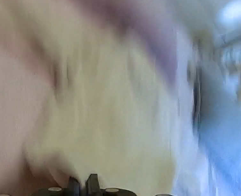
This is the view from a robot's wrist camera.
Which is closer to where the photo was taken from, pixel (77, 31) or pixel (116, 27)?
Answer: It's pixel (77, 31).
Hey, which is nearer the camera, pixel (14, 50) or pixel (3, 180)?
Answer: Should be pixel (3, 180).
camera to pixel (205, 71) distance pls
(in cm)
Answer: That's 96 cm.
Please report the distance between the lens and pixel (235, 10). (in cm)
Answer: Roughly 194 cm.
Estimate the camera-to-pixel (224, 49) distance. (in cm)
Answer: I'd say 204 cm.
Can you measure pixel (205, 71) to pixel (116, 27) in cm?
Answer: Close to 55 cm.
